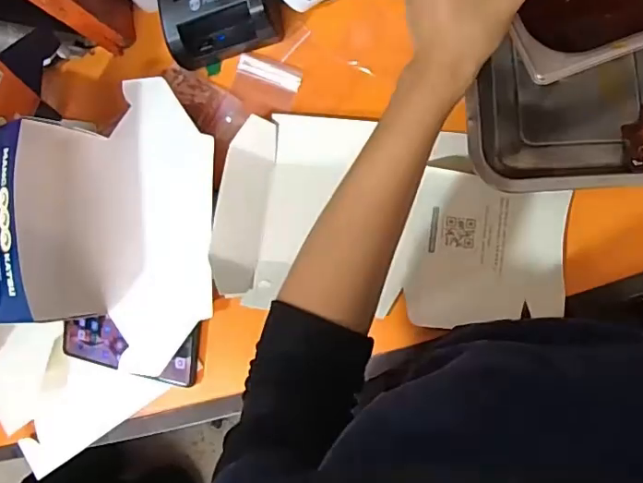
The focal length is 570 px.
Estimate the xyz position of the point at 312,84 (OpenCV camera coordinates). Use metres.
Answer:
(-0.014, -0.154, 0.553)

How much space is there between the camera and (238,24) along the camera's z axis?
0.528m

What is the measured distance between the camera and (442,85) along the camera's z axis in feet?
1.090

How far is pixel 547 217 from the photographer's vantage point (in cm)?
47.9

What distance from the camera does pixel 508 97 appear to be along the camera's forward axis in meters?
0.497

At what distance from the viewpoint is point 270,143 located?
0.542 metres

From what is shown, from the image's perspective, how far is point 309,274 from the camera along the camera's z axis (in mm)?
350

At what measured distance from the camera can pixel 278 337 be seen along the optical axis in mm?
353

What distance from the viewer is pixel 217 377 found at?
1.783 feet

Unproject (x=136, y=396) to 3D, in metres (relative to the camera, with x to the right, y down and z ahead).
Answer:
(-0.200, 0.153, 0.553)

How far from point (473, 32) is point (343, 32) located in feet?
0.822

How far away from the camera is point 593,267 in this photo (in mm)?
450

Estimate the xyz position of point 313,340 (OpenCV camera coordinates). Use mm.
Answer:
(-6, 61, 351)
